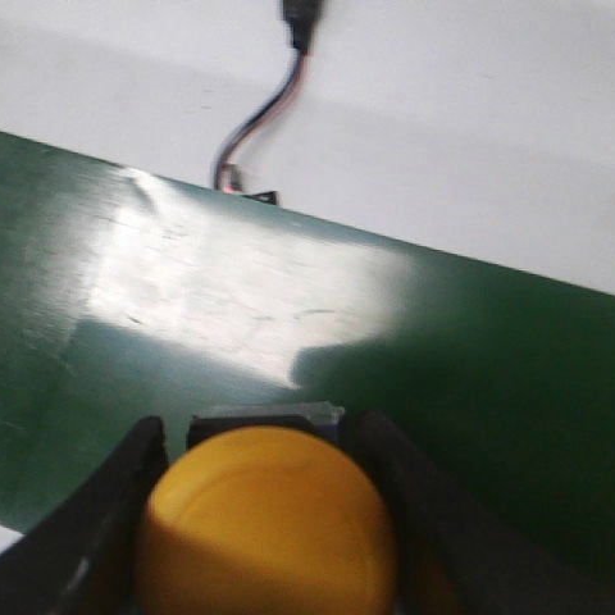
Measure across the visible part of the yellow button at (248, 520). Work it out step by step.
Physical size ≈ 3.4 cm
Edges: (141, 520), (388, 520)
Apparent size = 388 − 141 = 247 px
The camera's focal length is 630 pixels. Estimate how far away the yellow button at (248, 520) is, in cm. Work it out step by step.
Depth = focal length × physical size / apparent size = 630 × 3.4 / 247 = 8.7 cm
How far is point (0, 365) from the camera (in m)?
0.250
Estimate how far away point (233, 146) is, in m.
0.304
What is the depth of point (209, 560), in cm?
8.2
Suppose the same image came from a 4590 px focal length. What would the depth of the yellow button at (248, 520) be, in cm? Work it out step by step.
Depth = focal length × physical size / apparent size = 4590 × 3.4 / 247 = 63.2 cm
